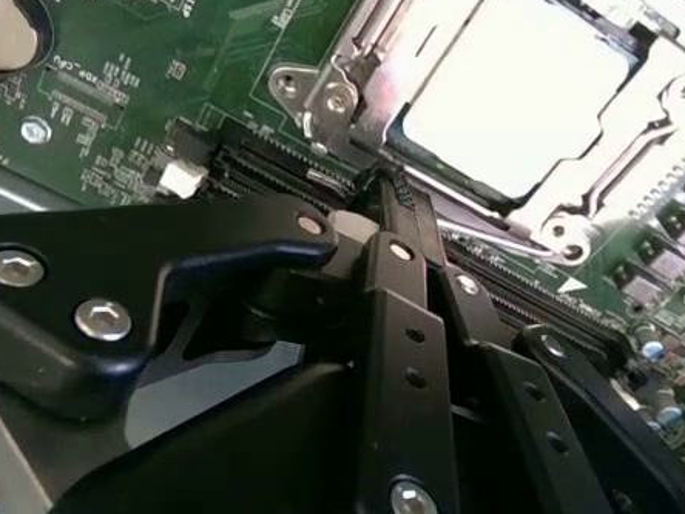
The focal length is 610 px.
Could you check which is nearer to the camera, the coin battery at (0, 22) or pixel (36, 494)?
pixel (36, 494)
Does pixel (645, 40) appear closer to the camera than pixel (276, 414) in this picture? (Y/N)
N
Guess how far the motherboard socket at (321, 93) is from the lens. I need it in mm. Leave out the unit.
150
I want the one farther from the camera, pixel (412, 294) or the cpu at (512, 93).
cpu at (512, 93)
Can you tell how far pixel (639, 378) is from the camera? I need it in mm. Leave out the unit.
181
